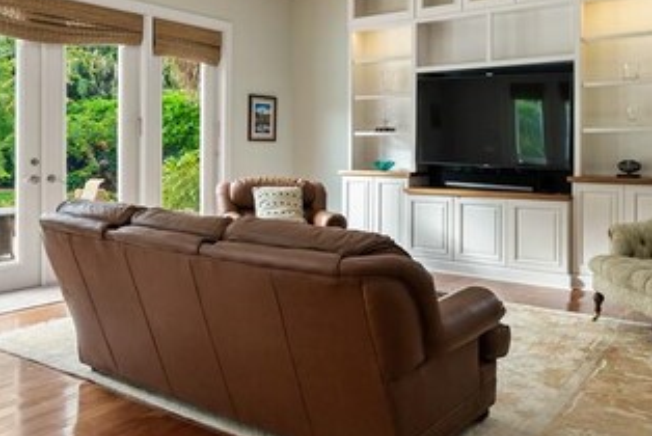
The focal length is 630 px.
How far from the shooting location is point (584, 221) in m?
5.08

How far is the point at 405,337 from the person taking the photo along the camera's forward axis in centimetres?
204

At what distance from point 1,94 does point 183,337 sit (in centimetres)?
317

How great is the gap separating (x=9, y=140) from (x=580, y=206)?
4528 millimetres

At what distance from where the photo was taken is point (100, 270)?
2.87 meters

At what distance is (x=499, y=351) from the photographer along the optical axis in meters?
2.64

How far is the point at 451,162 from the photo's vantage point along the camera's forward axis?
5.92 meters

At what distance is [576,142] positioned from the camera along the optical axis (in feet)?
17.0

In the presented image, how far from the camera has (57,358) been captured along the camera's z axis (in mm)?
3560

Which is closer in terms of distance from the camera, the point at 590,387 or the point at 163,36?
the point at 590,387

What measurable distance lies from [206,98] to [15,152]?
1.99 m

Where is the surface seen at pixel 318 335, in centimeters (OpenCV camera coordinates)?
(-2, 38, 213)

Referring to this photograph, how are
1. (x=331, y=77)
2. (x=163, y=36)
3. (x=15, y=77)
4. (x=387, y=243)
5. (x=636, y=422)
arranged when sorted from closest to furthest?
(x=387, y=243)
(x=636, y=422)
(x=15, y=77)
(x=163, y=36)
(x=331, y=77)

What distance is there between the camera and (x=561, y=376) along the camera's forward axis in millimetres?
3294

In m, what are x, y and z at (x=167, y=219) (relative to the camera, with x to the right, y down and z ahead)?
(-0.65, 0.00, 2.60)

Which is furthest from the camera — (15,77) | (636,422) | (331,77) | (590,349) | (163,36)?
(331,77)

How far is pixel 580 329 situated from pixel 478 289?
1.78m

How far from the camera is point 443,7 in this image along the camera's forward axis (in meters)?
5.77

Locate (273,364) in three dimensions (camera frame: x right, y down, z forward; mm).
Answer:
(-192, 521, 2360)

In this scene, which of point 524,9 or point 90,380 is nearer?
point 90,380

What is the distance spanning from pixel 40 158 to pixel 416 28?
3576 millimetres

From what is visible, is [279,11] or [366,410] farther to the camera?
[279,11]

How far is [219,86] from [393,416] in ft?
15.8
